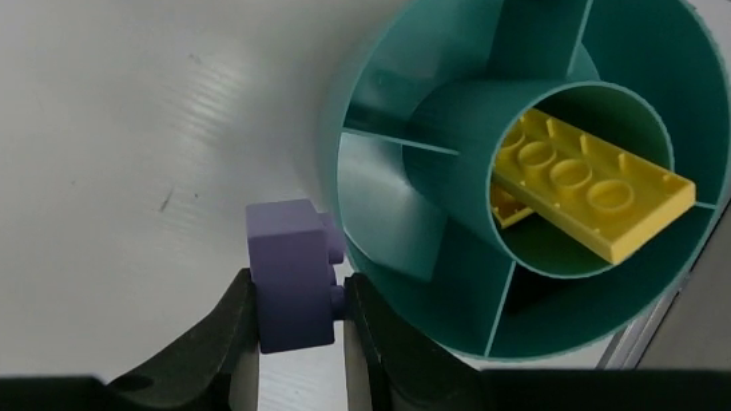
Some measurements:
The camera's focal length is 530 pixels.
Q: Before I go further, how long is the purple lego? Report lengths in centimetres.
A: 4.1
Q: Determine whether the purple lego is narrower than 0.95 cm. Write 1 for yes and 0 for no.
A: 0
